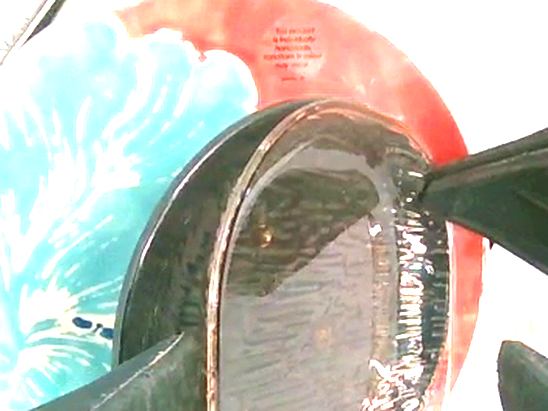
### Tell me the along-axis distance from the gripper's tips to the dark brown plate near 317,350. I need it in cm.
About 3.2 cm

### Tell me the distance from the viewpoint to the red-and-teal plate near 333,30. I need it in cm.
About 21.5 cm

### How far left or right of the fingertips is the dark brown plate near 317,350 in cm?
Left: 1.0 cm

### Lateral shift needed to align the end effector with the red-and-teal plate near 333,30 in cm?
Left: 0.6 cm

